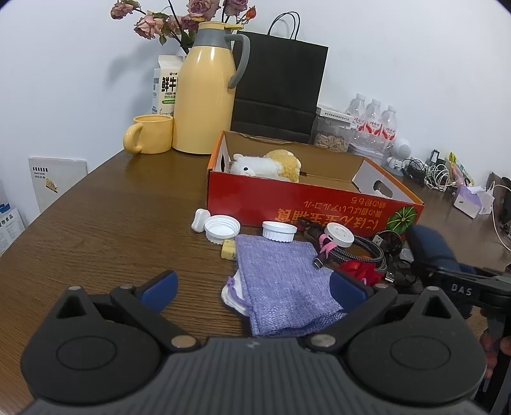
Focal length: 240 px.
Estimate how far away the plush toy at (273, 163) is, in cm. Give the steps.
Actual size ≈ 11.6 cm
Edges: (233, 158), (300, 167)
Apparent size = √((300 − 233)² + (167 − 158)²) = 68 px
Depth = focal length × actual size / apparent size = 240 × 11.6 / 68 = 40.9 cm
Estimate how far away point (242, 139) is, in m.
0.463
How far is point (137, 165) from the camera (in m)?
0.423
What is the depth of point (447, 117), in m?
0.665
